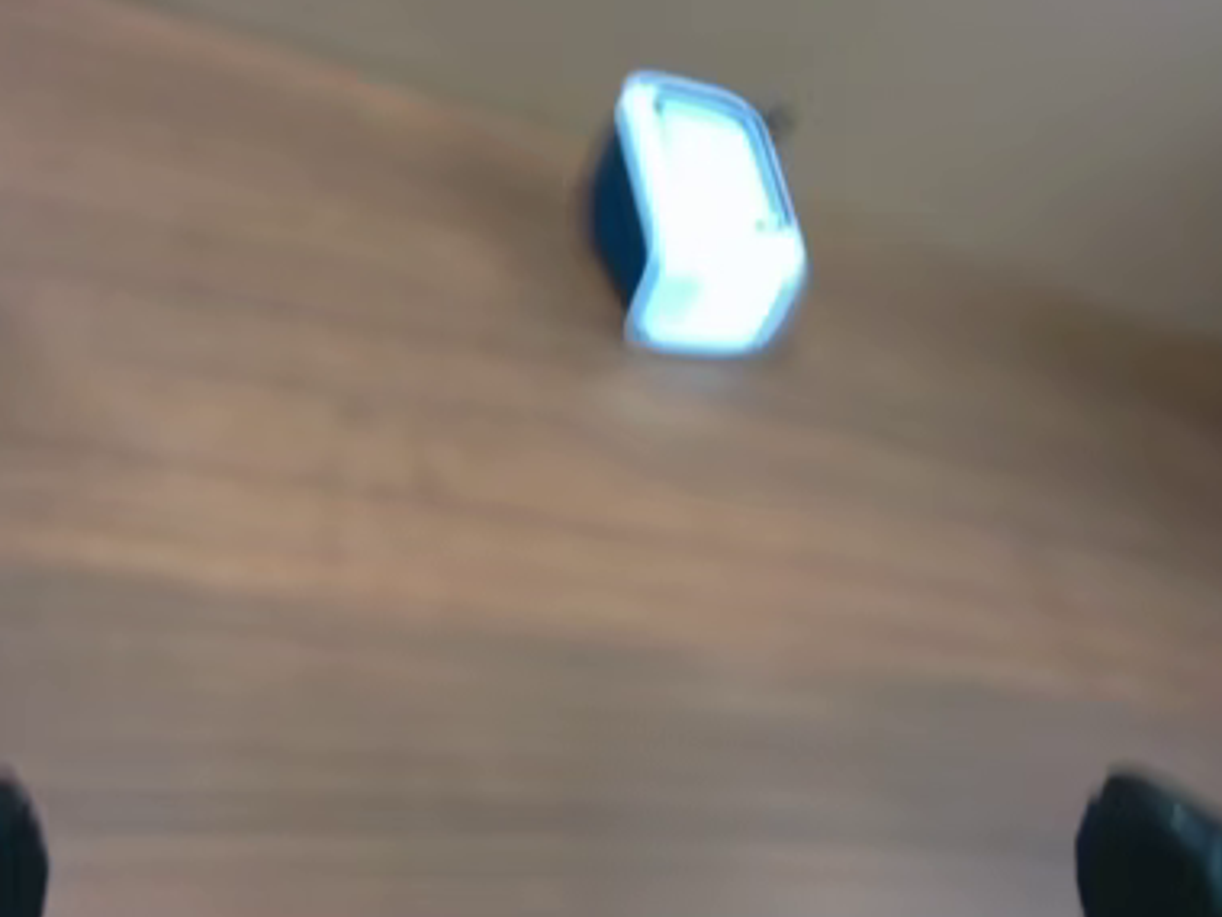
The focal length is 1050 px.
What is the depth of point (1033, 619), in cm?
51.9
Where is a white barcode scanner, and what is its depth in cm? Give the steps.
Position in the image: (696, 226)
Endpoints: (646, 73), (733, 352)
Size in pixels = sqrt((733 - 646)^2 + (352 - 73)^2) = 292 px
Actual size: about 15.2 cm
Distance from the camera = focal length * actual size / size in pixels = 1050 * 15.2 / 292 = 54.7 cm
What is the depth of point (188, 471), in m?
0.372
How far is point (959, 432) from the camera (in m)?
0.618
